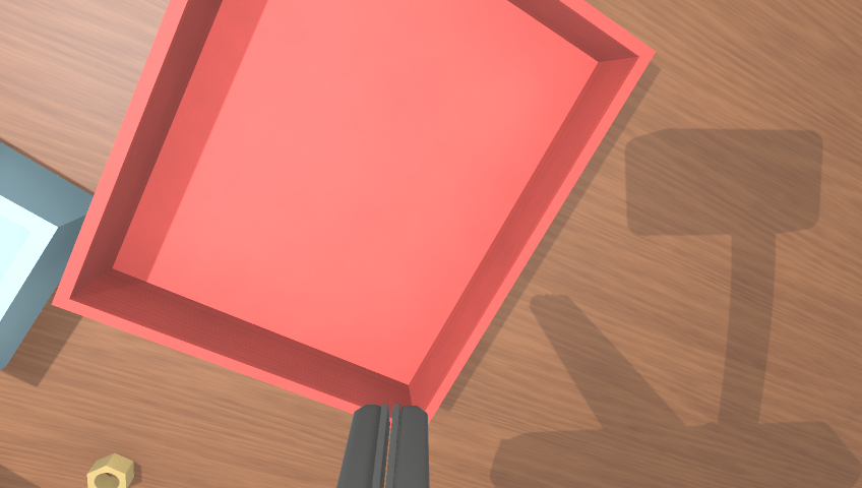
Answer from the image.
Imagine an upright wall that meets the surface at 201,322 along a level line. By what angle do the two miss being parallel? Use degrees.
0
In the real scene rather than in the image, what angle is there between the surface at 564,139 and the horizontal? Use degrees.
90
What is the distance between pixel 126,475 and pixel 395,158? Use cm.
23.0
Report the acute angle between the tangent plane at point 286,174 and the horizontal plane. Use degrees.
0
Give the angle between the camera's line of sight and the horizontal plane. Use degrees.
71
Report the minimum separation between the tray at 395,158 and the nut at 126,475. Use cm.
10.2
